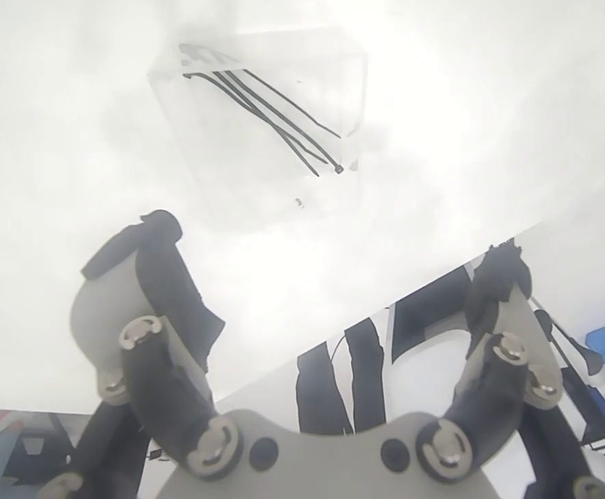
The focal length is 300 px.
Q1. Check if the spot at pixel (197, 430) is closer to camera than the spot at pixel (274, 217). (Y/N)
A1. Y

Q2. Estimate the distance from the camera to the spot at pixel (597, 186). I need it in m. Roughly is fine.
A2. 0.27 m

Q3. Camera-to-spot at pixel (154, 2) range, in m? Roughly is fine.
A3. 0.15 m

Q4. distance from camera to the spot at pixel (55, 337), in m? Roughly is fine.
A4. 0.33 m

Q5. How far away from the viewer does the spot at pixel (506, 123) sit, in m? Roughly is fine.
A5. 0.21 m

Q6. From where this photo was taken, how far away is the spot at pixel (514, 373), in m? Roughly is fine.
A6. 0.07 m

